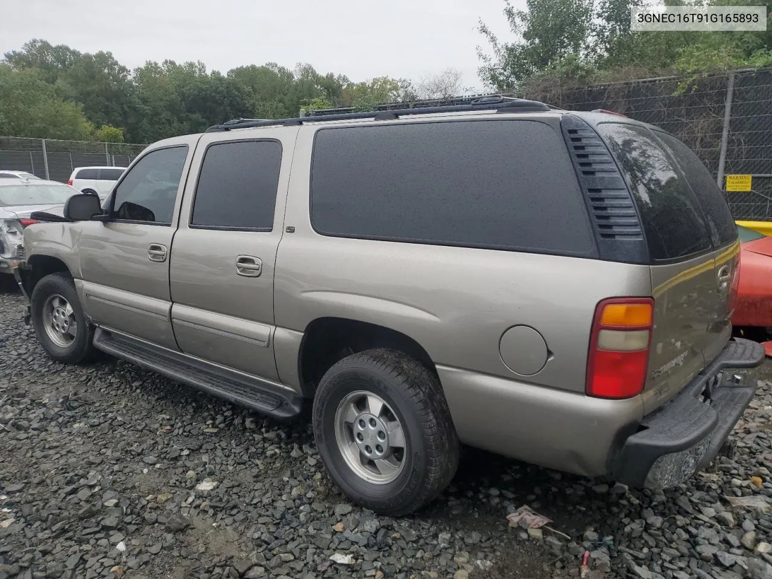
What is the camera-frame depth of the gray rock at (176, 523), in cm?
274.4
